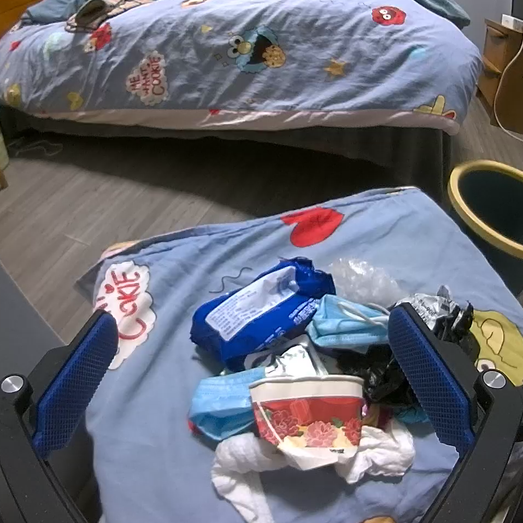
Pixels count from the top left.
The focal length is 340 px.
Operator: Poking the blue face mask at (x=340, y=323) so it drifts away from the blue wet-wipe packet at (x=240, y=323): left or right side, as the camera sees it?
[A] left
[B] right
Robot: [A]
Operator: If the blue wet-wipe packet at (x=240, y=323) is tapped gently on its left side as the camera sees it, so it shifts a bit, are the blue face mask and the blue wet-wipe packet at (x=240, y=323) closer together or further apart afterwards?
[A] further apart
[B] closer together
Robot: [B]
